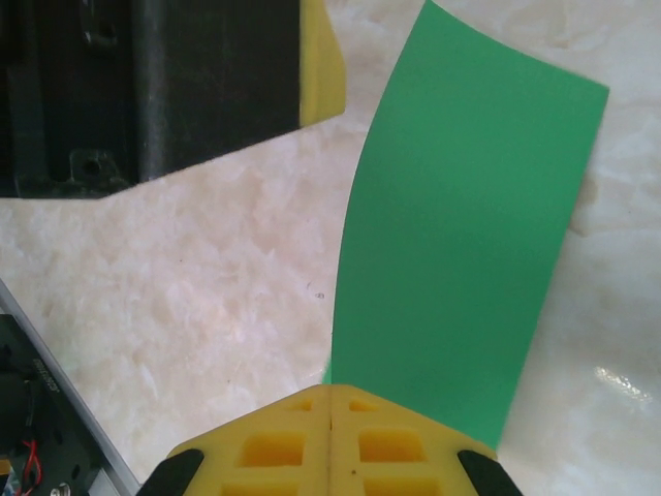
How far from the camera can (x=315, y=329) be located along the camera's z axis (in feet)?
0.76

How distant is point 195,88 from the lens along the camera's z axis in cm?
7.5

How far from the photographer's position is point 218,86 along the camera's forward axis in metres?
0.08

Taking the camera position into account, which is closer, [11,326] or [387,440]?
[387,440]

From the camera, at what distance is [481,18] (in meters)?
0.22

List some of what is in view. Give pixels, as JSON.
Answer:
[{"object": "sheet", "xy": [466, 227]}]

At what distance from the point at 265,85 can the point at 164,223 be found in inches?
9.91

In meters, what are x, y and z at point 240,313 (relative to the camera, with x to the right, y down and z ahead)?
(-0.057, 0.039, 0.257)

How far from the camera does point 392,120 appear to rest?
0.22 m

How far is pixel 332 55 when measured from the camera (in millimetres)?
90

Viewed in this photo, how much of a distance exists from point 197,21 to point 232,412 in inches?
8.84

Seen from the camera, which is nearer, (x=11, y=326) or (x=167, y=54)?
(x=167, y=54)

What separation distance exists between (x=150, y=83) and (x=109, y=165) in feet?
0.06

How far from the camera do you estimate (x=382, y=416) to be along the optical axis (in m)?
0.07

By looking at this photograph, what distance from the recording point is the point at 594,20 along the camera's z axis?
19.7 cm

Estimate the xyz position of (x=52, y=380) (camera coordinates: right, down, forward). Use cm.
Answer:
(-22.4, 10.3, 32.3)

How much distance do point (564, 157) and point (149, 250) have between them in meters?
0.28

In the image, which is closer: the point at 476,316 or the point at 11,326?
the point at 476,316
